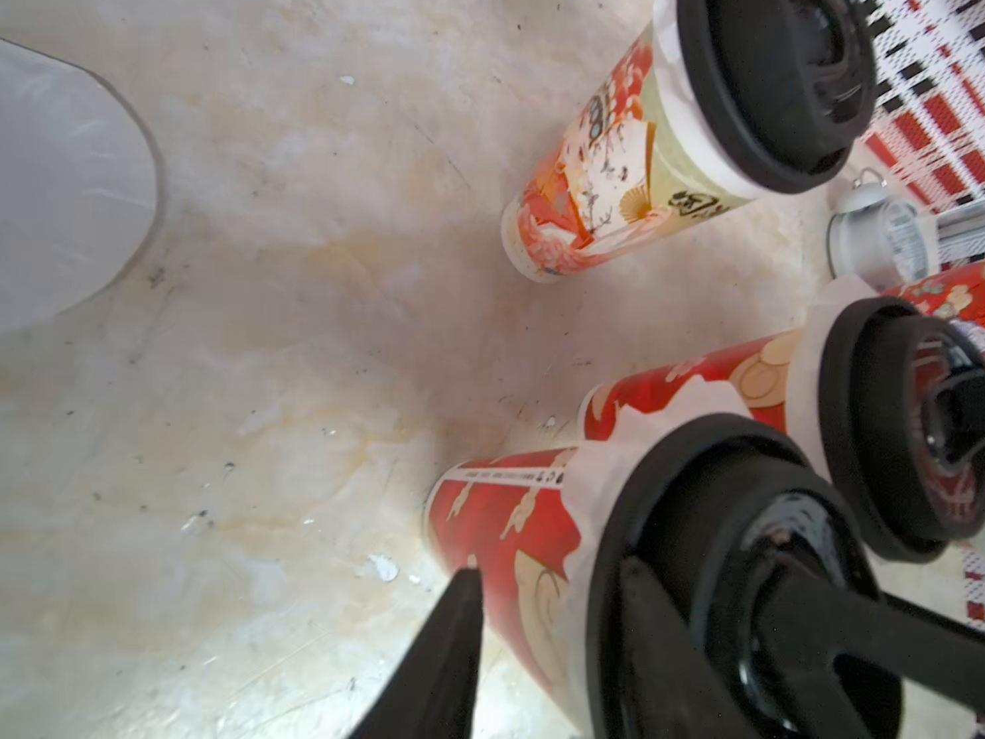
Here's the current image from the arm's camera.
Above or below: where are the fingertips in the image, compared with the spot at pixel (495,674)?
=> Above
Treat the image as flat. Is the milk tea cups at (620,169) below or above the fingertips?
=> Above
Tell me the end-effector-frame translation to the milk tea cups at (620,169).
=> Right: 3.0 cm, up: 6.2 cm, forward: 12.9 cm
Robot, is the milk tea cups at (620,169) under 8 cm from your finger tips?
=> No
